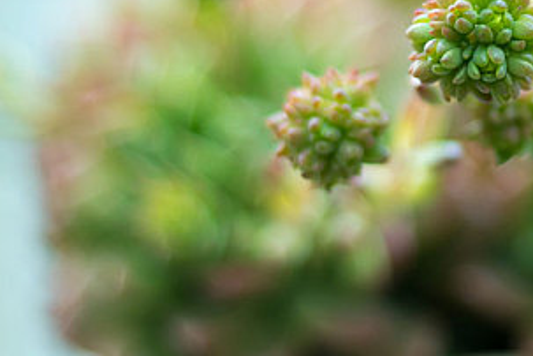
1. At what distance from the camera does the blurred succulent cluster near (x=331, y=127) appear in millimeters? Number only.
255
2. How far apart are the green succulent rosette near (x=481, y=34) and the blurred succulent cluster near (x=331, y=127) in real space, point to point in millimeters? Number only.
35
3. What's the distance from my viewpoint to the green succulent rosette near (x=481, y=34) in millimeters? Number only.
231
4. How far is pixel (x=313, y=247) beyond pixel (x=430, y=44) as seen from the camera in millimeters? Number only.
100
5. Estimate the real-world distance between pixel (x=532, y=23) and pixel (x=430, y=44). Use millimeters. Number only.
14
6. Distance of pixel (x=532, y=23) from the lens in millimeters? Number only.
233
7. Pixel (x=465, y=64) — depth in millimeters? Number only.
232
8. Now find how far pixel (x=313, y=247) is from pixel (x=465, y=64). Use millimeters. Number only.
110
